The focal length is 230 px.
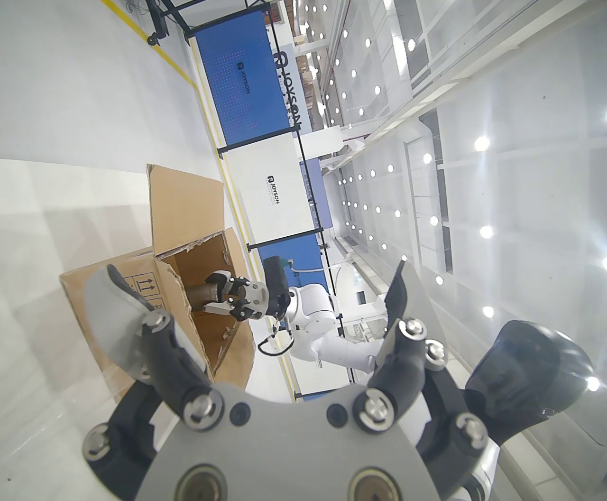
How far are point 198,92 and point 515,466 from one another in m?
6.756

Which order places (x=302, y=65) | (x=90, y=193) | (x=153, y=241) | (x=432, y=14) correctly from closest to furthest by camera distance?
(x=153, y=241)
(x=90, y=193)
(x=432, y=14)
(x=302, y=65)

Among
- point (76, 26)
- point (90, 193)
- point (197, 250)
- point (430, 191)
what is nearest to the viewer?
point (90, 193)

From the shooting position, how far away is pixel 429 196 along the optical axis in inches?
203.09

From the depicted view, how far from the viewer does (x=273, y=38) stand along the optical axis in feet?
8.795

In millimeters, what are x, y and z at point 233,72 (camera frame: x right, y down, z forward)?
(-717, -2301, 2771)

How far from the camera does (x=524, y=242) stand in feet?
11.138

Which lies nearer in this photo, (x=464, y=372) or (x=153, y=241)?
(x=153, y=241)

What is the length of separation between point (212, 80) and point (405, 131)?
4569 mm

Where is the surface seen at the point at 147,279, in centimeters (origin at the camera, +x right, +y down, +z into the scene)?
(-20.0, 3.4, 31.3)

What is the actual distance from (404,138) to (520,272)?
3.755 m

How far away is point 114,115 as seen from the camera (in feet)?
4.302

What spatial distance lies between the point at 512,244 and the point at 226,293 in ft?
16.348

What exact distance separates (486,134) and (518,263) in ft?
7.262

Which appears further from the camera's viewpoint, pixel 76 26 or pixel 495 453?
pixel 76 26

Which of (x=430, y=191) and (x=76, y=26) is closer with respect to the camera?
(x=76, y=26)

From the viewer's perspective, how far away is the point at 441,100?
422.6 centimetres

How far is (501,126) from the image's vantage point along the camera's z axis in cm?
332.9

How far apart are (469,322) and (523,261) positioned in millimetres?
1908

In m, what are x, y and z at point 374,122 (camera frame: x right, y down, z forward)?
(2.195, -3.409, 5.752)

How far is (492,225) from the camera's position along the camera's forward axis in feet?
12.737

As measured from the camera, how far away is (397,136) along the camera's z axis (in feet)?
18.392

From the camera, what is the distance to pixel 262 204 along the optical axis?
326.8 centimetres
